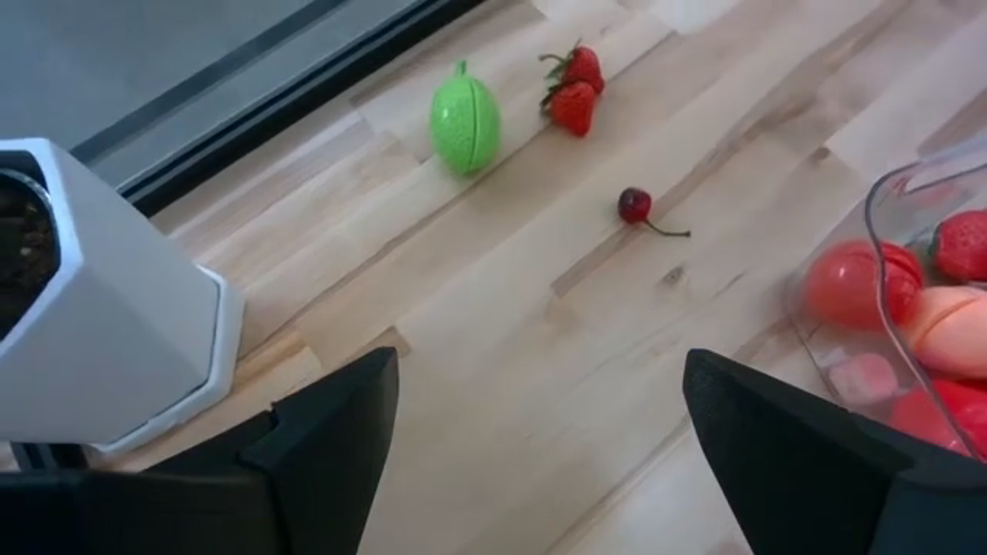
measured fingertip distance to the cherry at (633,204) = 245 mm
